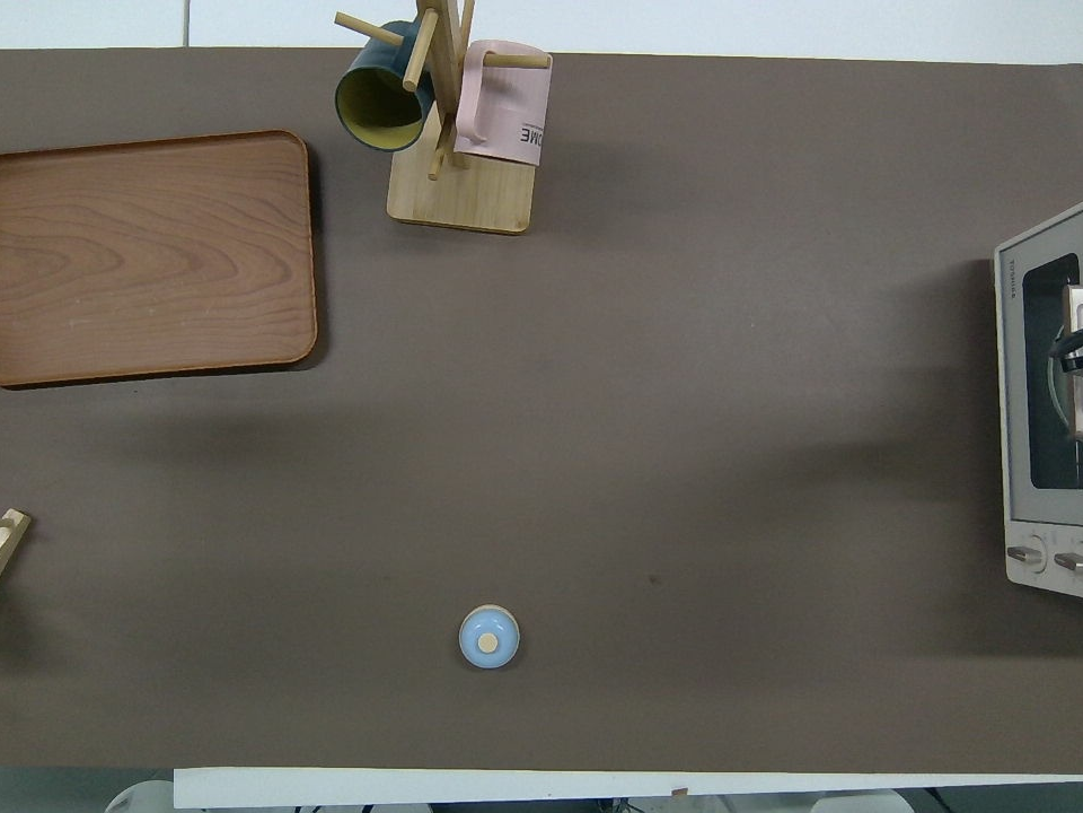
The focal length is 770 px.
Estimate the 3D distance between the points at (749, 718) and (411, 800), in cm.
36.7
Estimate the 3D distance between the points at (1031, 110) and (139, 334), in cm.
103.9
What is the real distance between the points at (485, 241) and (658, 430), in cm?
28.7
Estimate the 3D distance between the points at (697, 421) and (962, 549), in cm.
31.9
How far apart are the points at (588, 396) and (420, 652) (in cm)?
33.1
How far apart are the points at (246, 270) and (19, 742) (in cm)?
55.3
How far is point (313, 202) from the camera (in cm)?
86.6
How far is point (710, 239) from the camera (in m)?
0.875
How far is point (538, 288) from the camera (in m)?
0.867
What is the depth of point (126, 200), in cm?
86.8
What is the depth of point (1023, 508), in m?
0.796
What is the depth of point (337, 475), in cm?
84.5
